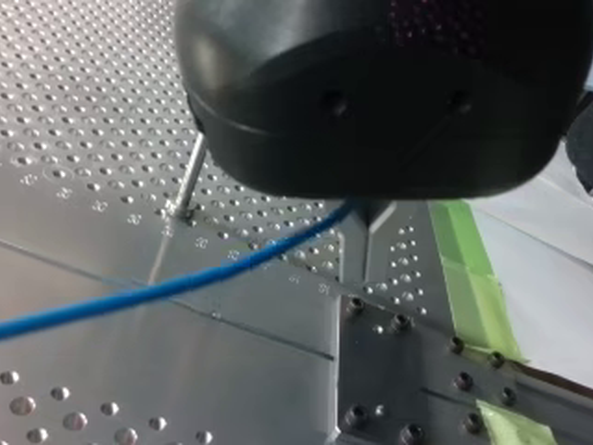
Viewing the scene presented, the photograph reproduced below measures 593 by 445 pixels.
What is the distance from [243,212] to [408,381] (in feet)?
0.506

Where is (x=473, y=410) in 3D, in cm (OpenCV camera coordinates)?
(10.0, 10.6, 31.0)

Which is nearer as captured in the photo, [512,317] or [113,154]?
[113,154]

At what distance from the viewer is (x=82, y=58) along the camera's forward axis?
463 mm

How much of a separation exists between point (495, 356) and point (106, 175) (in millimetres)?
271

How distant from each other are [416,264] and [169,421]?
233 mm

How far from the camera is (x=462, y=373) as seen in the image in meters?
0.328

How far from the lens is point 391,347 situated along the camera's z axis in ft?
1.056

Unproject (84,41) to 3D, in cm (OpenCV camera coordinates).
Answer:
(-17.8, -15.1, 48.9)

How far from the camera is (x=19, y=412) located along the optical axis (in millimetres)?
216

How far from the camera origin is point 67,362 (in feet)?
0.786

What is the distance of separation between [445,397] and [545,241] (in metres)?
0.302

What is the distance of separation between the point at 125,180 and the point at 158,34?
0.877 feet

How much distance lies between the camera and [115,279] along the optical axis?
0.943 ft

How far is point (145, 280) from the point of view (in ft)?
0.968

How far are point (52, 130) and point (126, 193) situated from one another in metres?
0.071

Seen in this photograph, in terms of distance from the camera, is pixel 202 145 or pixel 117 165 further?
pixel 117 165

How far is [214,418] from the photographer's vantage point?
0.802 ft

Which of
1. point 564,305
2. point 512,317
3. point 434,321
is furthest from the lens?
point 564,305

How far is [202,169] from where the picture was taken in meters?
0.401

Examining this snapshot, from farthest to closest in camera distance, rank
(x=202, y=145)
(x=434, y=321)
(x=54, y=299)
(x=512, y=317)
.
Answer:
1. (x=512, y=317)
2. (x=434, y=321)
3. (x=202, y=145)
4. (x=54, y=299)

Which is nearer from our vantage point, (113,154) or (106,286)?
(106,286)

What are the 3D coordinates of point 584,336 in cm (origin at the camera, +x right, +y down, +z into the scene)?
(22.7, 9.0, 43.3)
